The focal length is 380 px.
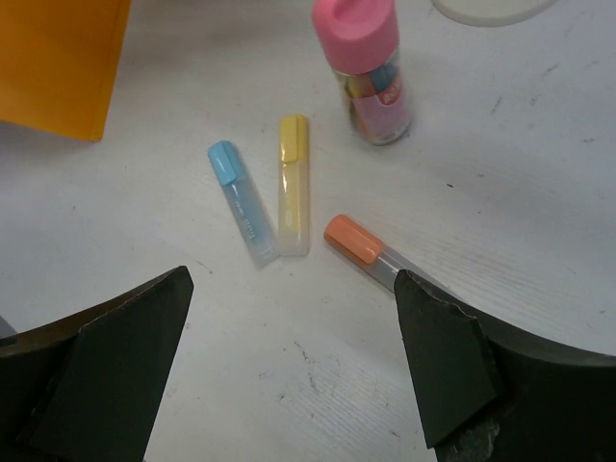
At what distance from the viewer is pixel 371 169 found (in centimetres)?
29.2

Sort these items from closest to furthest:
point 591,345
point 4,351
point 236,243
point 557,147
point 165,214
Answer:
point 4,351
point 591,345
point 557,147
point 236,243
point 165,214

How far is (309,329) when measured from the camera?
0.279m

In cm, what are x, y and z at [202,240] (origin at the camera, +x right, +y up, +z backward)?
(-9.2, -0.3, -32.7)

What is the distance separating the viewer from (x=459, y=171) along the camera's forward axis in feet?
0.887

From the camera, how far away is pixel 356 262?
27.0 centimetres

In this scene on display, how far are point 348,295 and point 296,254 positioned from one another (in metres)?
0.051

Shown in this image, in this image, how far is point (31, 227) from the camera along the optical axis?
15.80 inches

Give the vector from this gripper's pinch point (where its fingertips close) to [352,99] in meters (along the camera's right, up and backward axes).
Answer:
(0.035, 0.104, -0.091)

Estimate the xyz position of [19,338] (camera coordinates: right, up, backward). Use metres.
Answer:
(-0.062, -0.022, -0.080)

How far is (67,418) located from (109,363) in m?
0.016

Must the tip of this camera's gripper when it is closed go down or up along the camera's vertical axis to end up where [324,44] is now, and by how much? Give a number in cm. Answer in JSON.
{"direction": "up", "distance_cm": 11.8}

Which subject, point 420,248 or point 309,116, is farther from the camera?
point 309,116

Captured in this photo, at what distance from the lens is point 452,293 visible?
24.6cm

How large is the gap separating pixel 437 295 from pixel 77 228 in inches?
15.01

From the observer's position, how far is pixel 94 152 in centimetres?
39.6

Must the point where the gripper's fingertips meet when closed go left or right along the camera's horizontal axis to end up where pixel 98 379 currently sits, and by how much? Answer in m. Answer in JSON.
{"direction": "left", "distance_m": 0.042}

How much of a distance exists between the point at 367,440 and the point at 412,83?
0.266 metres

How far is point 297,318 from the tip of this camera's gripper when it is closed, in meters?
0.142

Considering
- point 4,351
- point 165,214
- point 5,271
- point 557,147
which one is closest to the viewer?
point 4,351

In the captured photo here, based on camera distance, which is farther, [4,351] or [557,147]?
[557,147]

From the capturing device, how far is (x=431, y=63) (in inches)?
11.66

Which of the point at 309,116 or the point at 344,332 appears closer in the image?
the point at 344,332

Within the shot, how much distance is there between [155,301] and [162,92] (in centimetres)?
33.1

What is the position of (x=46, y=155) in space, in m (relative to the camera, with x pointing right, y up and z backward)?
(-0.294, 0.092, -0.419)

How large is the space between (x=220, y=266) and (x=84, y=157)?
0.216 meters

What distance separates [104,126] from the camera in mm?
399
